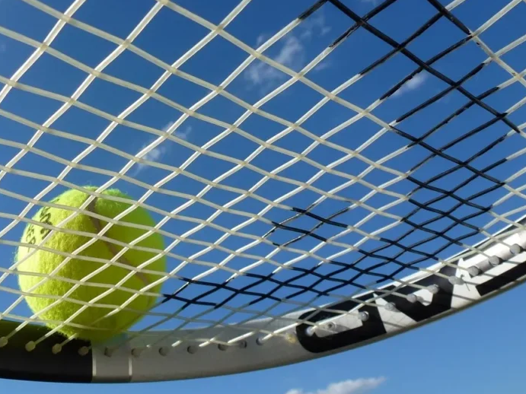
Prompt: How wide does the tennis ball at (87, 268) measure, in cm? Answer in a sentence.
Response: For the tennis ball at (87, 268), the width is 6.6 cm.

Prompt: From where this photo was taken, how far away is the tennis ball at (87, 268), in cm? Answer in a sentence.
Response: The tennis ball at (87, 268) is at a depth of 38.0 cm.

